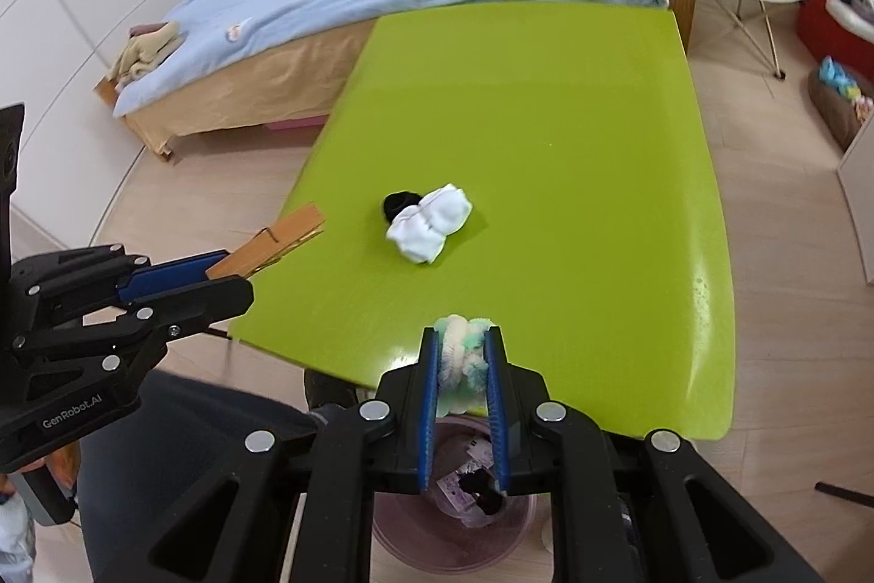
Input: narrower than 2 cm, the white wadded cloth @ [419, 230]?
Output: no
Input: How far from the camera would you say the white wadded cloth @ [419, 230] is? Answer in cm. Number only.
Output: 29.6
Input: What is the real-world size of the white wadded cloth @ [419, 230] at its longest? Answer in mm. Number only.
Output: 69
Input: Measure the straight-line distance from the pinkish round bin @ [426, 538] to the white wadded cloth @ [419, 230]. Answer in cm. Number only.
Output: 42.7
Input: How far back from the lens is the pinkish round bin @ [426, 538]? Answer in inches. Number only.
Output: 15.8
